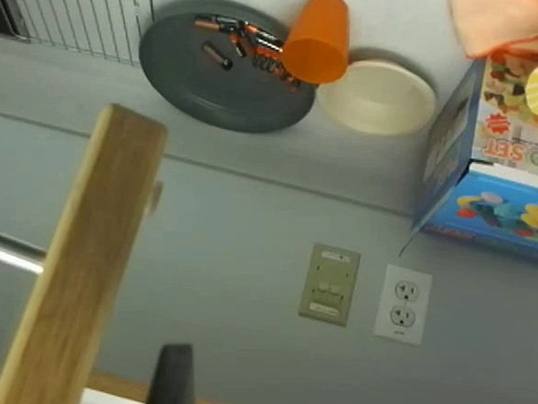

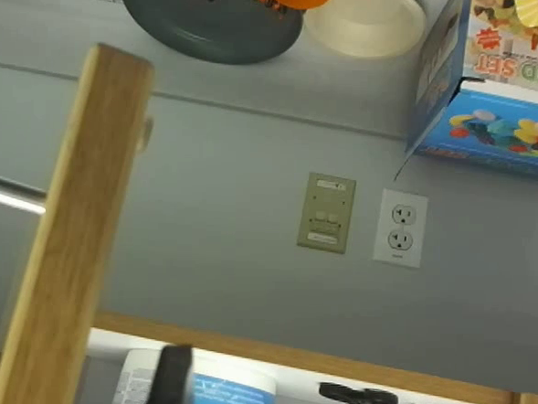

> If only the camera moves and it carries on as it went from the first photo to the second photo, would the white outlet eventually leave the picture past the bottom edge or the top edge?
the top edge
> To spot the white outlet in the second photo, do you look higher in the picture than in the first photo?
yes
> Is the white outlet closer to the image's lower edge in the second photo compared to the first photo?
no
